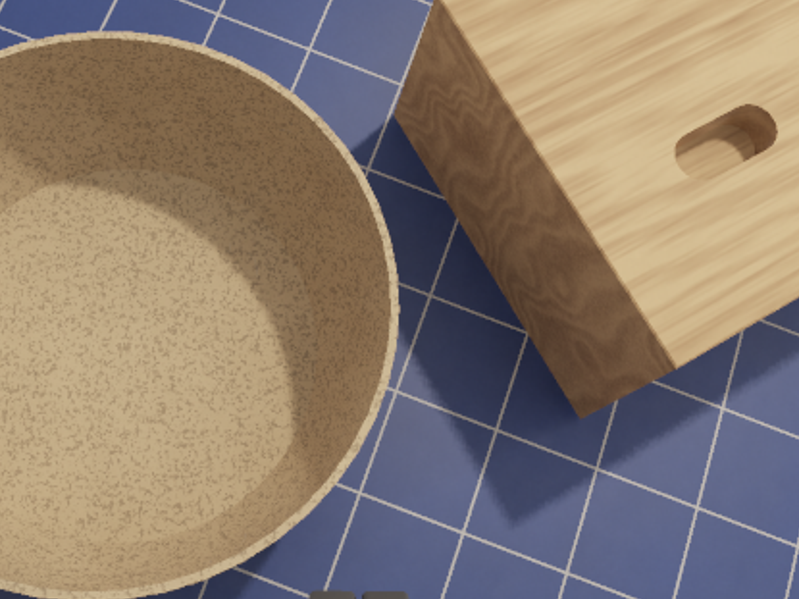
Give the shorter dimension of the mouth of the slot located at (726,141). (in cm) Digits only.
1.3
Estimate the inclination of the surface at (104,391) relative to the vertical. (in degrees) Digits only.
90
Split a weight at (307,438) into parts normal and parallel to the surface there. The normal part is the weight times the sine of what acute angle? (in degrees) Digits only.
29
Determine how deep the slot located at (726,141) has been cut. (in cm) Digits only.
1.2
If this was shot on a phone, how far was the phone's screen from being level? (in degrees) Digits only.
18
